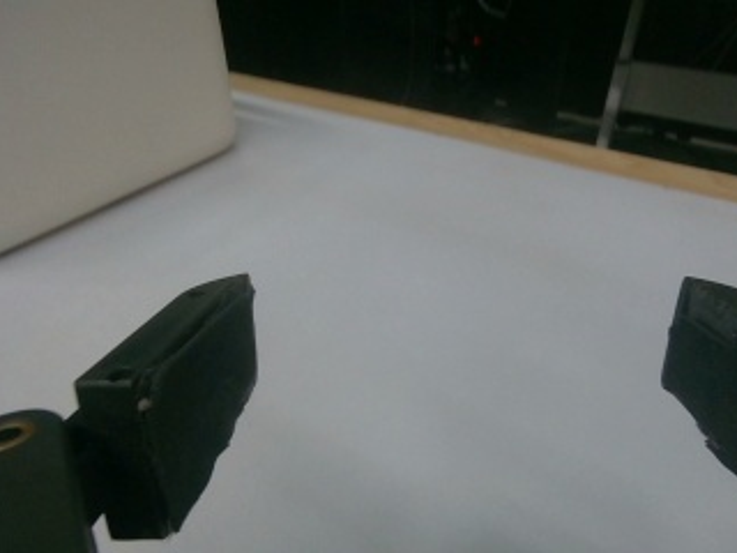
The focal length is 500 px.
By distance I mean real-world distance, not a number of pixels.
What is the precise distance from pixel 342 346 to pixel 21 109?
0.230 m

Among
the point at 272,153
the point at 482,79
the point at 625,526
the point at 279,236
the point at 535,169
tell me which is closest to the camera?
the point at 625,526

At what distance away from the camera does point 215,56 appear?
1.290ft

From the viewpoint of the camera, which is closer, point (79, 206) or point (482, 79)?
point (79, 206)

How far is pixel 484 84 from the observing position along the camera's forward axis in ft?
5.783

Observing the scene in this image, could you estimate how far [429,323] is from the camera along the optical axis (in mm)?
267

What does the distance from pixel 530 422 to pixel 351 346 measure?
95mm

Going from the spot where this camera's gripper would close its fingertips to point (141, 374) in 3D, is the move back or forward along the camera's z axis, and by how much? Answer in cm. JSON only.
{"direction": "back", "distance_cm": 4.7}

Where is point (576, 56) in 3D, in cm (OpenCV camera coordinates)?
(67.6, -71.3, 156.2)

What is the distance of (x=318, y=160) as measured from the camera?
1.410 ft

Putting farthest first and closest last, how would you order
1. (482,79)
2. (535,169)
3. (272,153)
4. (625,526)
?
1. (482,79)
2. (272,153)
3. (535,169)
4. (625,526)

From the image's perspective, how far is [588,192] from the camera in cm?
37.3

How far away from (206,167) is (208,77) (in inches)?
2.78

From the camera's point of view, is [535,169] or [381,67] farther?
[381,67]

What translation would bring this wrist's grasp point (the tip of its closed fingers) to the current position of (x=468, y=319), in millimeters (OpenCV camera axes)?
(37, 17, 158)

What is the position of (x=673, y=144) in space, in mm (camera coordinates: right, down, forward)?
(1107, -481, 1720)

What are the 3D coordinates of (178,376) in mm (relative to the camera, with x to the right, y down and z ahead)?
(-25, 14, 70)

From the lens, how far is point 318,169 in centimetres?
41.7

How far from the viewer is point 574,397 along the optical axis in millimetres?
225

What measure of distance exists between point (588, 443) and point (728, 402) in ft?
0.486

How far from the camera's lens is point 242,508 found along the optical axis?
194 millimetres

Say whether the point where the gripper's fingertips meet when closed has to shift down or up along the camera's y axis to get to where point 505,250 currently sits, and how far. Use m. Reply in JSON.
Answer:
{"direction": "up", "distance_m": 0.023}

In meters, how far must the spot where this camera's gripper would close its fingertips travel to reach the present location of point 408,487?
0.114

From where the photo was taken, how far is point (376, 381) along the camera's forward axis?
238mm

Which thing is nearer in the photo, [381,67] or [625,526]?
[625,526]

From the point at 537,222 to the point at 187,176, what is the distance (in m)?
0.275

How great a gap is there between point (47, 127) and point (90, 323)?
0.419 feet
